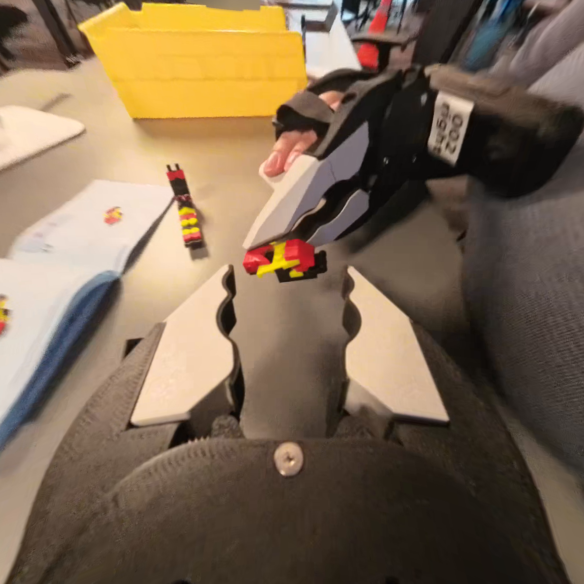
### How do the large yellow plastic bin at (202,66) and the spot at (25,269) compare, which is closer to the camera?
the spot at (25,269)

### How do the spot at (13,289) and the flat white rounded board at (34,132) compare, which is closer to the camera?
the spot at (13,289)

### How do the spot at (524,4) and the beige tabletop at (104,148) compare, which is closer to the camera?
the beige tabletop at (104,148)

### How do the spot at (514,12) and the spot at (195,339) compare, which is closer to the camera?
the spot at (195,339)

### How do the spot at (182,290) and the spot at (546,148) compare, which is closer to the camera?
the spot at (546,148)

